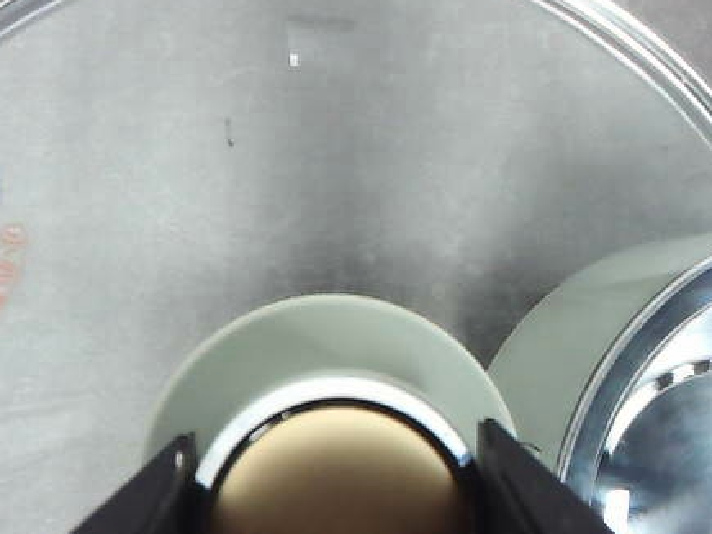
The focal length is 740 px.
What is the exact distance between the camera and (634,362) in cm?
25.6

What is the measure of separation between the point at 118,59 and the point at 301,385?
13.08 inches

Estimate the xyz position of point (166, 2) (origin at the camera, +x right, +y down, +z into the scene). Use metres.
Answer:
(-0.102, -0.142, 0.400)

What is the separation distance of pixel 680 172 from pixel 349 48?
0.191 meters

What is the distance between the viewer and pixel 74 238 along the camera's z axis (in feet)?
1.255

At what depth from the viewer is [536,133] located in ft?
1.334

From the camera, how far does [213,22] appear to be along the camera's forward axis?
0.401 m

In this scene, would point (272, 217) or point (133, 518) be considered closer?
point (133, 518)

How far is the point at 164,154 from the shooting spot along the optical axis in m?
0.391

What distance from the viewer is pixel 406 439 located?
11.0 centimetres

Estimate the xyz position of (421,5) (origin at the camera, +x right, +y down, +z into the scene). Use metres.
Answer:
(0.036, -0.144, 0.410)

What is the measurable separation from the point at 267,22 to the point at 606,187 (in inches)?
8.05

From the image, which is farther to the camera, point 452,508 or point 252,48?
point 252,48

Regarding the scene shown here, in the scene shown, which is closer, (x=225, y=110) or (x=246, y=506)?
(x=246, y=506)

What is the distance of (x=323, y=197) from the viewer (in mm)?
395

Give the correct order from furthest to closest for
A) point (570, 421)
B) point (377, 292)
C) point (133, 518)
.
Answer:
point (377, 292), point (570, 421), point (133, 518)

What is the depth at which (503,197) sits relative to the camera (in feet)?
1.319

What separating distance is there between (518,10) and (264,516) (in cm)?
36.9

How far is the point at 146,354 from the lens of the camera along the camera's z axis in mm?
379

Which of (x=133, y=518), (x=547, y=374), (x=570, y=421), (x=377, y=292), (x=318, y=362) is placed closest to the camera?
(x=133, y=518)

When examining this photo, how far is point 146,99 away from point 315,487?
1.074 ft

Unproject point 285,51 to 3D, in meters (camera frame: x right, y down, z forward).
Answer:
(-0.038, -0.116, 0.402)

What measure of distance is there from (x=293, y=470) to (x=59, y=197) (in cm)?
31.9
